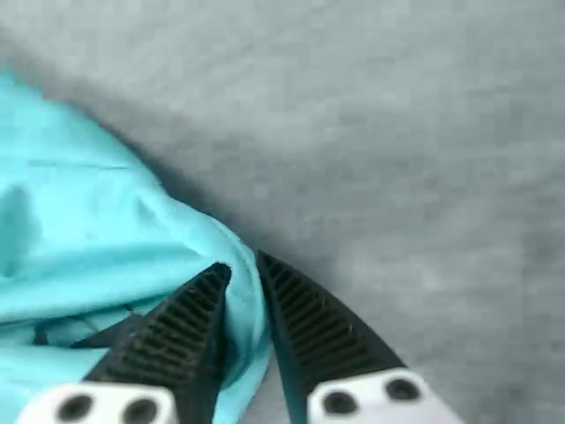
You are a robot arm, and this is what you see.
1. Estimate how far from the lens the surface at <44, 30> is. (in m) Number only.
0.143
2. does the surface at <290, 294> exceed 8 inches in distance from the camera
no
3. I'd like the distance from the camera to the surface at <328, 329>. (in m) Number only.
0.096
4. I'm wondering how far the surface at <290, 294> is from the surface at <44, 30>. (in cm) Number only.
12.8
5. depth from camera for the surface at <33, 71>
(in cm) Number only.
14.7
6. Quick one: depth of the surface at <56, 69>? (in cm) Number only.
14.6
